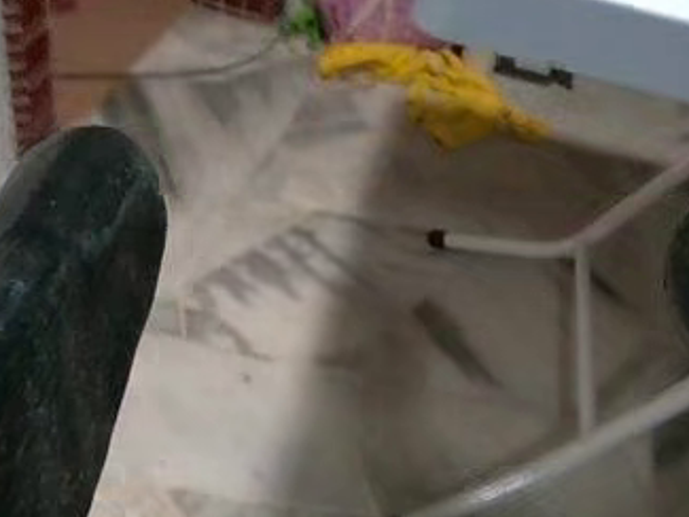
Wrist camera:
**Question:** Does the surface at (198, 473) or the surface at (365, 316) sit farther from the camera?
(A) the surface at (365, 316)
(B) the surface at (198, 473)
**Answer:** A

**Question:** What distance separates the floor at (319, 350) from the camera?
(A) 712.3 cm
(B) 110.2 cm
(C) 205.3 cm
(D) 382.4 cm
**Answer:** B

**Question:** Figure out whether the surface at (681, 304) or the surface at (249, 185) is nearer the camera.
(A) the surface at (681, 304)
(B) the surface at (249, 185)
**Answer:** A

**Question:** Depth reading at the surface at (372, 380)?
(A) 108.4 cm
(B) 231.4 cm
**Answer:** A

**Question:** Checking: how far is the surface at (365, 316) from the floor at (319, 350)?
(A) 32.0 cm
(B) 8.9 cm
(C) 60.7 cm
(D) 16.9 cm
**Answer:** B

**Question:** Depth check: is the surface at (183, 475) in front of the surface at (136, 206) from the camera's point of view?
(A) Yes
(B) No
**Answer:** B

